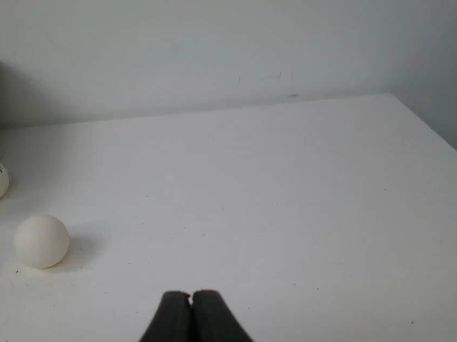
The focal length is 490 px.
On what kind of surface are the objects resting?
A plain white flat surface.
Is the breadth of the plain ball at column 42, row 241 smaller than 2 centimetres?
no
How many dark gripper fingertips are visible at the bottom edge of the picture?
There are two dark gripper fingertips visible.
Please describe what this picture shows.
The picture shows a mostly empty white surface with a white ball on the left, part of another pale rounded object at the left edge, and the dark tips of a gripper at the bottom.
